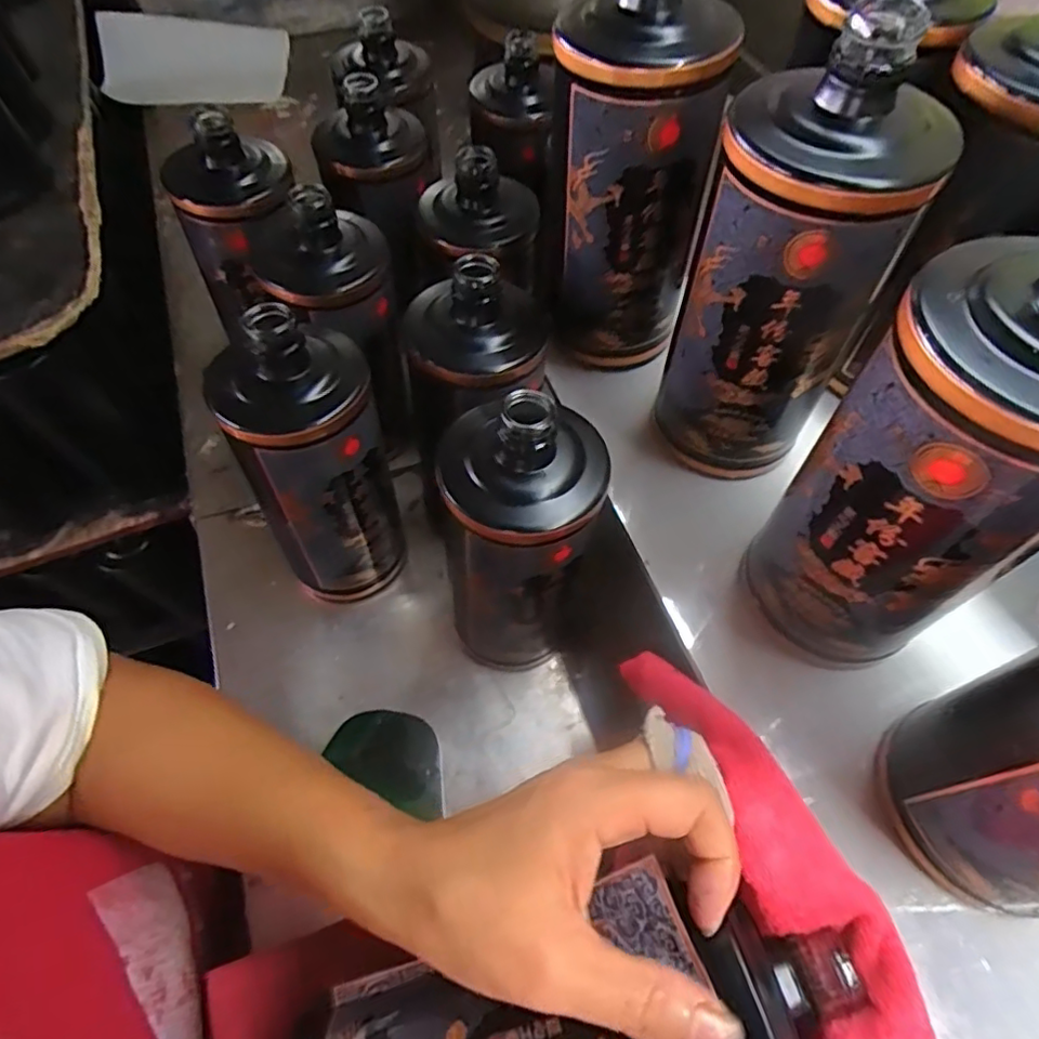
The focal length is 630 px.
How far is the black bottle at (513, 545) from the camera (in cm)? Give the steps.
Edges: (522, 388), (522, 670)
Real span ≈ 15.3 cm
Span in pixels = 670 - 388 = 282 px
Depth = focal length × real span / span in pixels = 630 × 15.3 / 282 = 34.2 cm
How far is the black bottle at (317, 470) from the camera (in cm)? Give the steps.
Edges: (249, 309), (389, 584)
Real span ≈ 18.1 cm
Span in pixels = √((389 - 249)² + (584 - 309)²) = 309 px
Depth = focal length × real span / span in pixels = 630 × 18.1 / 309 = 36.9 cm
